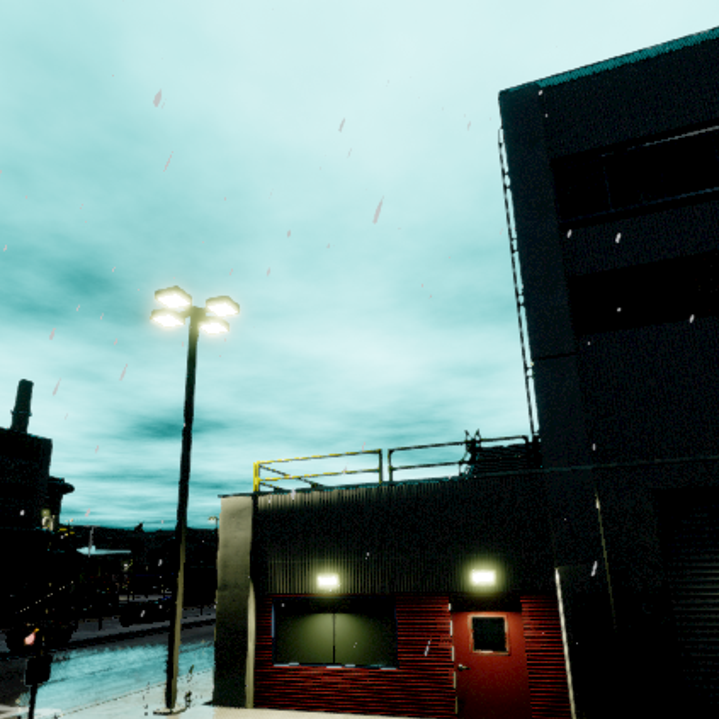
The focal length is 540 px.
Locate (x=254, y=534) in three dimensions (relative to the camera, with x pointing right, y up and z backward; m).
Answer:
(-2.62, -4.40, -13.19)

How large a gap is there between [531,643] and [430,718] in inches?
103

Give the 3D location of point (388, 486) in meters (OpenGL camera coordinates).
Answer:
(0.69, -3.05, -12.58)

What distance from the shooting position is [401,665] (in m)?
11.1

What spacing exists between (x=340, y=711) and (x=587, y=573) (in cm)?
608

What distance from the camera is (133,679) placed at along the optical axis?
16914 millimetres

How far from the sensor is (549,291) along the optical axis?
12679 millimetres

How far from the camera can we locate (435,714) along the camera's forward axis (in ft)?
34.6

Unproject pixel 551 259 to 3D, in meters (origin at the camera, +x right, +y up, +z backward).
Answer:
(4.49, 2.27, -12.94)

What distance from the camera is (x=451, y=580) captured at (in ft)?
37.3

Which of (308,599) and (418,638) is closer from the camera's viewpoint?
(418,638)

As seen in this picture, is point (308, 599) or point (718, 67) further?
point (718, 67)

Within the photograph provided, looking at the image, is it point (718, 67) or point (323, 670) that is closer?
point (323, 670)

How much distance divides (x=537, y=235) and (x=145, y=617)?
116 ft

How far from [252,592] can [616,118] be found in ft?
47.7

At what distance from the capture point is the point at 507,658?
10574mm

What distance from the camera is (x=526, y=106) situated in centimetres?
1463

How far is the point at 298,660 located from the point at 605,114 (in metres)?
15.1

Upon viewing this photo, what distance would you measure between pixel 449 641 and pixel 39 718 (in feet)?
30.2

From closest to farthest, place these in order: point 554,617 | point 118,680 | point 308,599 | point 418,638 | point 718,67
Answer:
point 554,617
point 418,638
point 308,599
point 718,67
point 118,680

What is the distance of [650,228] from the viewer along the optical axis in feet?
41.4

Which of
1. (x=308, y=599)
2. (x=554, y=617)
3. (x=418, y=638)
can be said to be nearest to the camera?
(x=554, y=617)

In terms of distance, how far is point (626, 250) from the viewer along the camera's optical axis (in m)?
12.6
